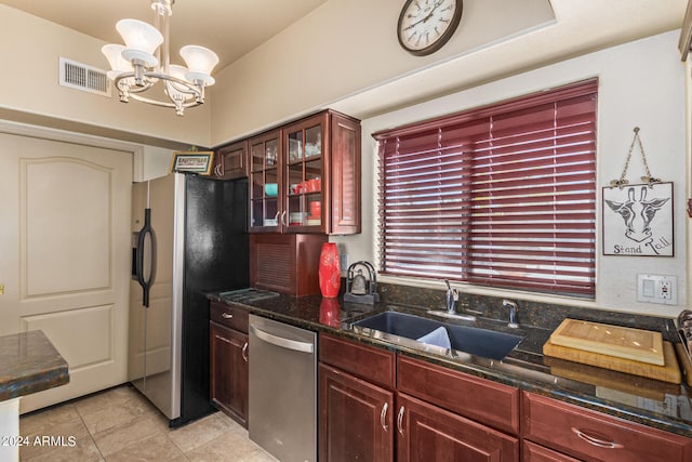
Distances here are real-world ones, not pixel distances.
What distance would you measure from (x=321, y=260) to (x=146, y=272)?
4.76 ft

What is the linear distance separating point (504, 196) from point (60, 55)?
2.99 m

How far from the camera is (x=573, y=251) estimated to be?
155 cm

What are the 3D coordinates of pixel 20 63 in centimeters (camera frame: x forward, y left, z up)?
(210, 205, 105)

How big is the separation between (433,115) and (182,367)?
2.40 metres

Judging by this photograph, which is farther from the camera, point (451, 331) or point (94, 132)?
point (94, 132)

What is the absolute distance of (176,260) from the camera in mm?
2346

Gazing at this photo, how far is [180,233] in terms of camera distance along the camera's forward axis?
2.35 meters

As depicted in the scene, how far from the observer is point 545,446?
1.05 meters

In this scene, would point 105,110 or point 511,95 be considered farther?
point 105,110

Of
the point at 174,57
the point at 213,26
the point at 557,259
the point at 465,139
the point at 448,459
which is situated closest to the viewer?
the point at 448,459

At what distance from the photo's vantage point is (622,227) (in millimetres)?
1409

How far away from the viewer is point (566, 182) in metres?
1.57

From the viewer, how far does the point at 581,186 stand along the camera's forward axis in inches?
60.1

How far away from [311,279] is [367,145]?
104 cm

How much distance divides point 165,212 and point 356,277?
1.46 metres

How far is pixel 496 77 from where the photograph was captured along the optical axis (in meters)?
1.73

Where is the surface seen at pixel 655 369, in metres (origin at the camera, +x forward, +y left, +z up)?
(1.03, -0.96, -0.43)

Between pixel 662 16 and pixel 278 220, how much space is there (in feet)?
7.01

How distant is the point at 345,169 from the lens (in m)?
2.21

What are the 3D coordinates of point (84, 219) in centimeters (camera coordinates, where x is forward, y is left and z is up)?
(277, 217, 10)

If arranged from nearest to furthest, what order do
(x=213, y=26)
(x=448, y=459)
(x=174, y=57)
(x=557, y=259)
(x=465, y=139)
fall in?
1. (x=448, y=459)
2. (x=557, y=259)
3. (x=465, y=139)
4. (x=213, y=26)
5. (x=174, y=57)

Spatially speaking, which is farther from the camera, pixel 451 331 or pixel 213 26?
pixel 213 26
